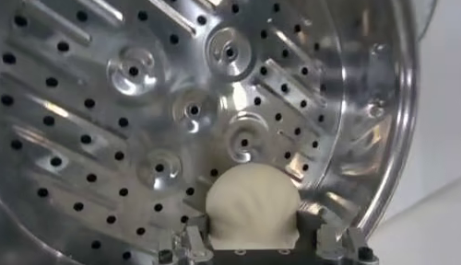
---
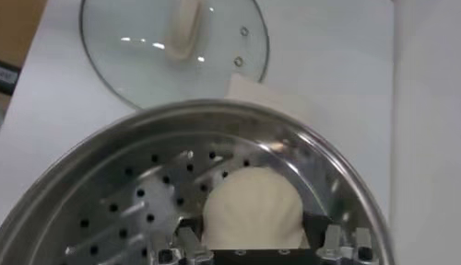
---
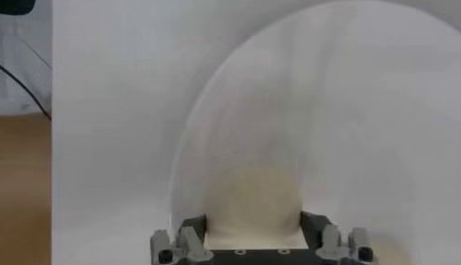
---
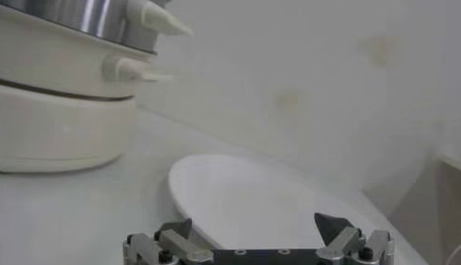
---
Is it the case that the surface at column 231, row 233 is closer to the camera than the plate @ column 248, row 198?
yes

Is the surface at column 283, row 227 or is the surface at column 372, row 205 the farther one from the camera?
the surface at column 372, row 205

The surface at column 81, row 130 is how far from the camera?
31.8 cm

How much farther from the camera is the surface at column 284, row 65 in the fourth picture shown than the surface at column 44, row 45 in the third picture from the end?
26.1 cm

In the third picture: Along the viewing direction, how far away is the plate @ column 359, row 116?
25.7 cm

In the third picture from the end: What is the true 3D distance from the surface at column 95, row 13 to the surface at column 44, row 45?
8.4 cm

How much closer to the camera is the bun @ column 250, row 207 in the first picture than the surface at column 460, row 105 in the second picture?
23.3 cm

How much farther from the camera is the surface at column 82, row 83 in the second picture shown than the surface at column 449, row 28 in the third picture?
19.2 cm

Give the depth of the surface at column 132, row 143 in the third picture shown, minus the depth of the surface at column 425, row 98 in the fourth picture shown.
-46.0 cm

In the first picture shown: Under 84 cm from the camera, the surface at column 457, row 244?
yes

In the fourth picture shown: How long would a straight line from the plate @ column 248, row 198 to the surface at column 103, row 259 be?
23.4 cm

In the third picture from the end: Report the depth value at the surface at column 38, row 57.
42.9 cm

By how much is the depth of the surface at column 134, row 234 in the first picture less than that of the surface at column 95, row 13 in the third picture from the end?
23.1 cm

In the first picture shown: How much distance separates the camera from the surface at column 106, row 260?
22.6 cm

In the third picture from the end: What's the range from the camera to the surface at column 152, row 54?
46.8 cm

